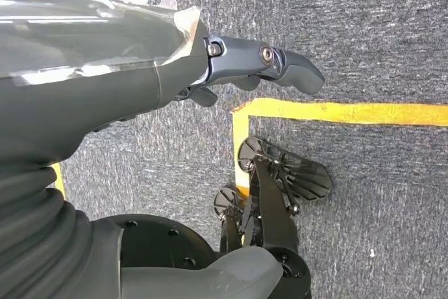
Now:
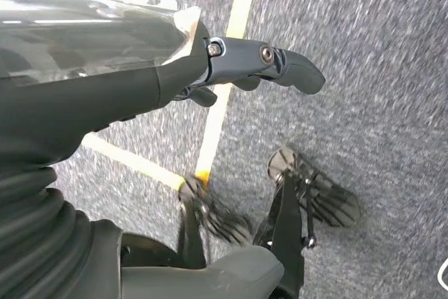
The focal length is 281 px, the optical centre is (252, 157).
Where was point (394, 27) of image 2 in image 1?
out of view
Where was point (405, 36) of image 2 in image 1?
out of view
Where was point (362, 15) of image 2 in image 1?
out of view
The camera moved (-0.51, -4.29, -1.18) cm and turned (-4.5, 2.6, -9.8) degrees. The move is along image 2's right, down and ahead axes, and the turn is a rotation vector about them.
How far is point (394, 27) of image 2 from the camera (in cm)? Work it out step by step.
In image 1: out of view, so can't triangulate
Depth ≈ 19.8 cm
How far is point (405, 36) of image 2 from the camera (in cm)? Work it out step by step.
In image 1: out of view, so can't triangulate
Depth ≈ 19.8 cm
